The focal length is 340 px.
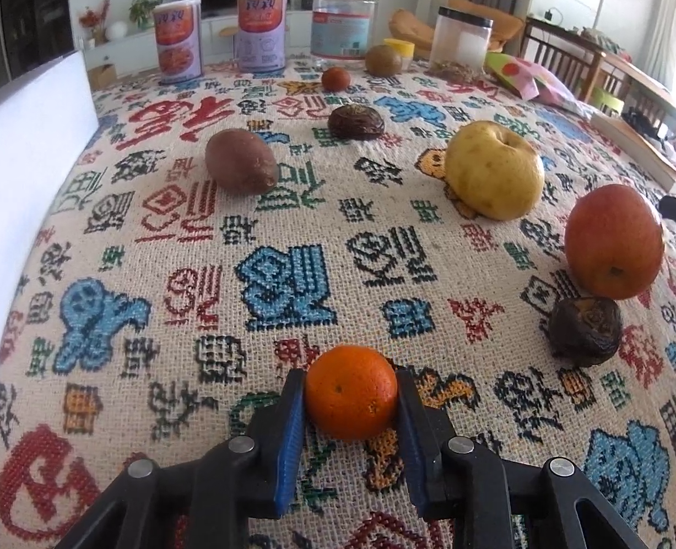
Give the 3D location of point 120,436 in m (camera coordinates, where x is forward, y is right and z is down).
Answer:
(0.103, -0.087, 0.062)

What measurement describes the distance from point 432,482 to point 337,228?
14.4 cm

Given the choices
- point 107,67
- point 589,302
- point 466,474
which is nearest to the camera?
point 466,474

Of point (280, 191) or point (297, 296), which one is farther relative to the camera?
point (280, 191)

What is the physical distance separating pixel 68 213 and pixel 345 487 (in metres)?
0.25

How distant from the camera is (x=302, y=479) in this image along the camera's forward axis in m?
0.10

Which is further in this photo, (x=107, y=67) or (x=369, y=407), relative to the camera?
(x=107, y=67)

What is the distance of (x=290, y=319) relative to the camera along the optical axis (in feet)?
0.48

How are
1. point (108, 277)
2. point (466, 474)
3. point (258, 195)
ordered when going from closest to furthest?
1. point (466, 474)
2. point (108, 277)
3. point (258, 195)

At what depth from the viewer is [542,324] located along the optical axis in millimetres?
151

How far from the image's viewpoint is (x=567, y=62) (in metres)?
1.42

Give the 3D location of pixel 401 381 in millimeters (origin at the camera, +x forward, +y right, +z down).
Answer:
(106, 21, 35)

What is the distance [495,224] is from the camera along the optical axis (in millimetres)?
200

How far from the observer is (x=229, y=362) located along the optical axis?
0.13m

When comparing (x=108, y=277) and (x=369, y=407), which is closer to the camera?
(x=369, y=407)

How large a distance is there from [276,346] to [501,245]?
0.14 metres

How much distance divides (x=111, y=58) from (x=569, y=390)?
10.160 feet

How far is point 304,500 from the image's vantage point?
0.319ft

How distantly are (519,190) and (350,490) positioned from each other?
0.18 meters

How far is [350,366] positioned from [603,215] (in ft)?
0.51

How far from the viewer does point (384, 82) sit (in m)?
0.38

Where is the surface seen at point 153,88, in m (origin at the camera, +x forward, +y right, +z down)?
(0.365, -0.253, -0.258)

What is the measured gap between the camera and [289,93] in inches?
13.01
